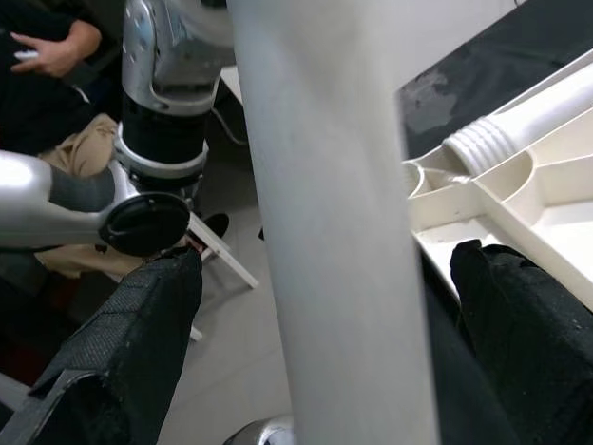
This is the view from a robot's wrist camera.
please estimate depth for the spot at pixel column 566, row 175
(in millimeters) roughly 259 mm
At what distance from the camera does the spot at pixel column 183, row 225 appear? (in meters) roughly 0.302 m
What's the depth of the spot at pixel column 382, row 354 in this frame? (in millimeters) roughly 97 mm
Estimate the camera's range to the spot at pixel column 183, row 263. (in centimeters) roughly 9.4 cm
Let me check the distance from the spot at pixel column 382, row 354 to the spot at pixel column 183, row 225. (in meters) roughly 0.234 m
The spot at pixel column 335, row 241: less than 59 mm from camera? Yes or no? no
